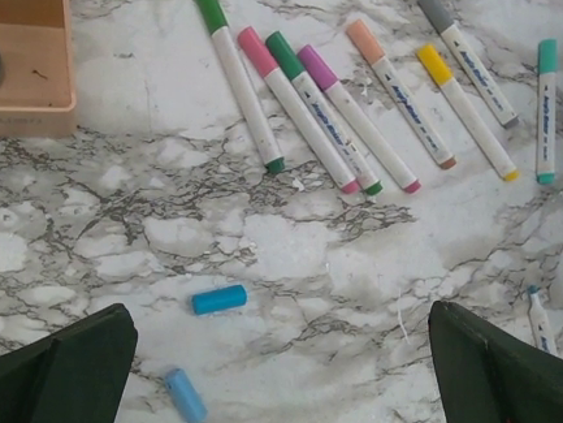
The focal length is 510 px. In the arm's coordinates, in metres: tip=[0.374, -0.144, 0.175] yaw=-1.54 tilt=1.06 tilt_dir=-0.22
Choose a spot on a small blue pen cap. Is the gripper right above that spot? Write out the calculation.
Small blue pen cap: pixel (226, 298)
Spot straight below the gripper: (181, 315)
Gap right in the image ≈ 0.024 m
Gap up in the image ≈ 0.010 m
Image right, in the arm's axes = (cos(yaw), sin(yaw)) = (cos(-1.54), sin(-1.54)) = (0.031, -1.000)
Image up, in the arm's axes = (-sin(yaw), cos(yaw)) = (1.000, 0.031)
Move = gap right × image right + gap up × image up = 0.024 × (0.031, -1.000) + 0.010 × (1.000, 0.031) = (0.011, -0.024) m
New position = tip + move = (0.374, -0.144) + (0.011, -0.024) = (0.385, -0.168) m
Distance to move = √(0.011² + (-0.024)²) = 0.026 m
Lined up (within 0.02 m)? 0.026 ≥ 0.02, so no
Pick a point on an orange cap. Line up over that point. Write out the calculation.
Orange cap: pixel (359, 31)
Spot straight below the gripper: (181, 315)
Gap right in the image ≈ 0.113 m
Gap up in the image ≈ 0.193 m
Image right, in the arm's axes = (cos(yaw), sin(yaw)) = (cos(-1.54), sin(-1.54)) = (0.031, -1.000)
Image up, in the arm's axes = (-sin(yaw), cos(yaw)) = (1.000, 0.031)
Move = gap right × image right + gap up × image up = 0.113 × (0.031, -1.000) + 0.193 × (1.000, 0.031) = (0.197, -0.107) m
New position = tip + move = (0.374, -0.144) + (0.197, -0.107) = (0.571, -0.251) m
Distance to move = √(0.197² + (-0.107)²) = 0.224 m
Lined up before the move (within 0.02 m)? 0.224 ≥ 0.02, so no
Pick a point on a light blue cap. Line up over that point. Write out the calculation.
Light blue cap: pixel (548, 51)
Spot straight below the gripper: (181, 315)
Gap right in the image ≈ 0.292 m
Gap up in the image ≈ 0.216 m
Image right, in the arm's axes = (cos(yaw), sin(yaw)) = (cos(-1.54), sin(-1.54)) = (0.031, -1.000)
Image up, in the arm's axes = (-sin(yaw), cos(yaw)) = (1.000, 0.031)
Move = gap right × image right + gap up × image up = 0.292 × (0.031, -1.000) + 0.216 × (1.000, 0.031) = (0.225, -0.285) m
New position = tip + move = (0.374, -0.144) + (0.225, -0.285) = (0.599, -0.429) m
Distance to move = √(0.225² + (-0.285)²) = 0.363 m
Lined up before the move (within 0.02 m)? 0.363 ≥ 0.02, so no
